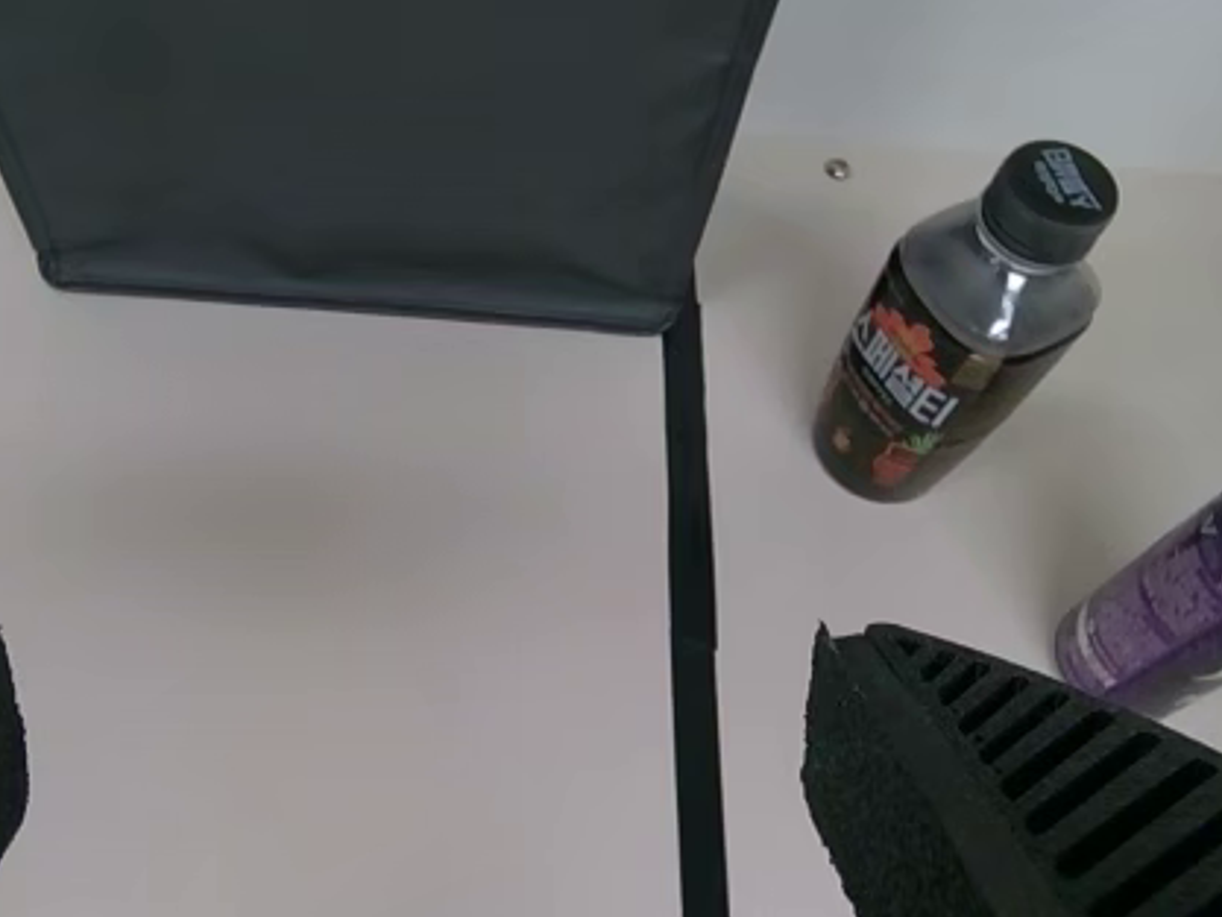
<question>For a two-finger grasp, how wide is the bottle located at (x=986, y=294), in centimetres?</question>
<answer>About 7.3 centimetres across.</answer>
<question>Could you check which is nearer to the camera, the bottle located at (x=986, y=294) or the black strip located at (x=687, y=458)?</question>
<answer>The bottle sits closer.</answer>
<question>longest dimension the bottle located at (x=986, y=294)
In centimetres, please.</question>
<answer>It comes to about 16.2 centimetres.</answer>
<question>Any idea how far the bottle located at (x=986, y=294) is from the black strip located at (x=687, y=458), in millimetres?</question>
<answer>About 150 millimetres apart.</answer>
